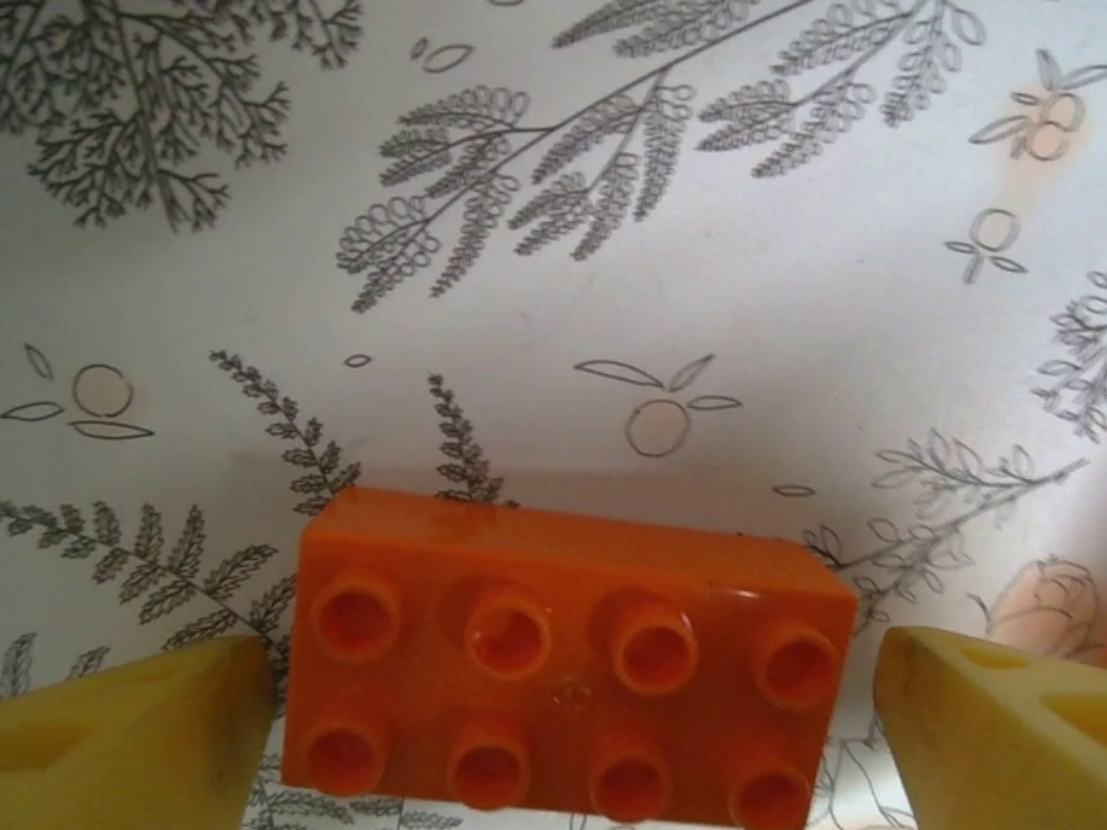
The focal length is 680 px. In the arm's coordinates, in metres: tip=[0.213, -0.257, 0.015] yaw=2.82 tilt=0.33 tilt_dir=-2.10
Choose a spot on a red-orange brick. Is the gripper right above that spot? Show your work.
Red-orange brick: pixel (564, 666)
Spot straight below the gripper: (572, 662)
Offset right in the image ~ -0.002 m
Offset up in the image ~ 0.008 m
Image right, in the arm's axes = (cos(yaw), sin(yaw)) = (cos(2.82), sin(2.82)) = (-0.949, 0.316)
Image up, in the arm's axes = (-sin(yaw), cos(yaw)) = (-0.316, -0.949)
Move = offset right * image right + offset up * image up = -0.002 * (-0.949, 0.316) + 0.008 * (-0.316, -0.949) = (-0.001, -0.008) m
Target = tip + move = (0.213, -0.257) + (-0.001, -0.008) = (0.212, -0.265) m
Distance to move = sqrt((-0.001)**2 + (-0.008)**2) = 0.008 m
Lined up (within 0.02 m)? 0.008 < 0.02, so yes
